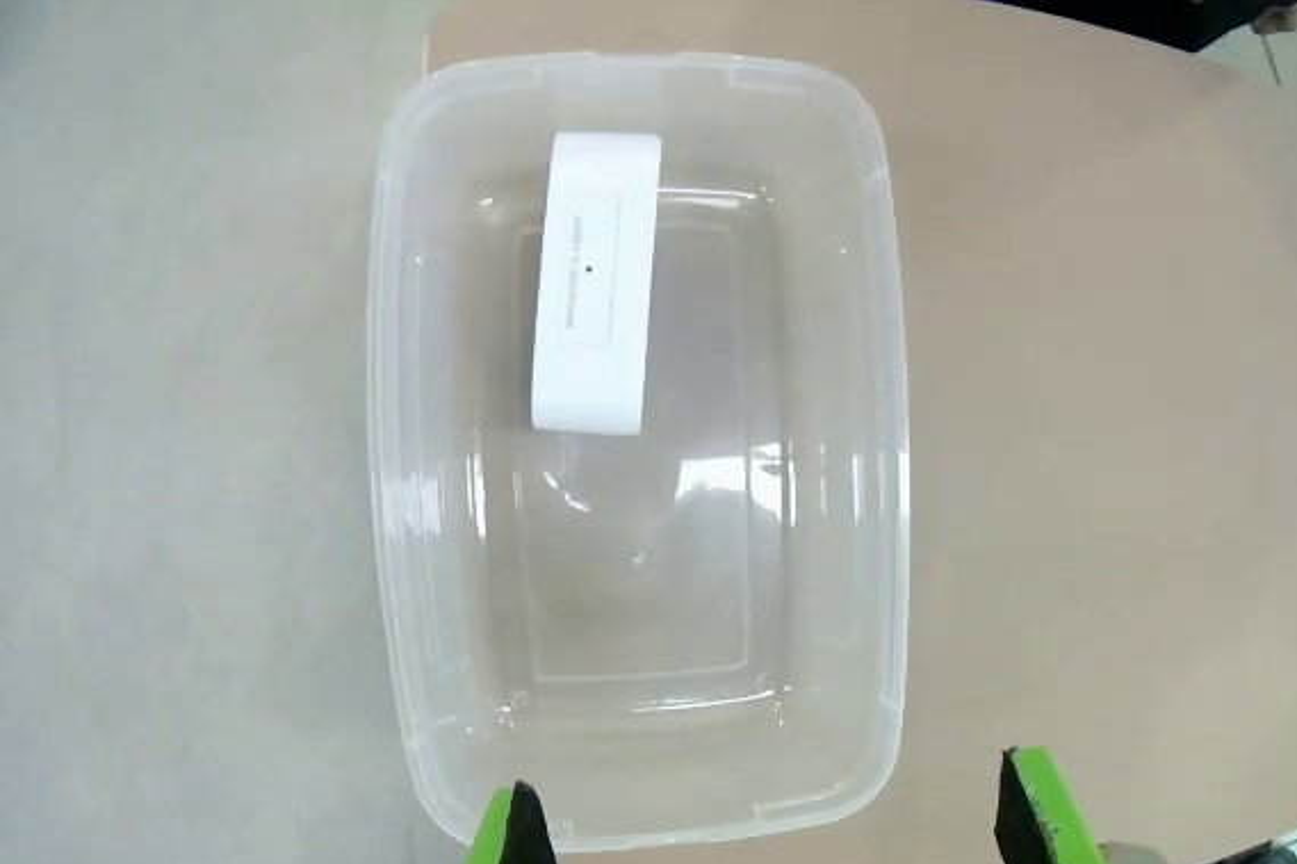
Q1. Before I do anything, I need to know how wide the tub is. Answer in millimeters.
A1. 212 mm.

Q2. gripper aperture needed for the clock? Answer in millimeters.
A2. 46 mm.

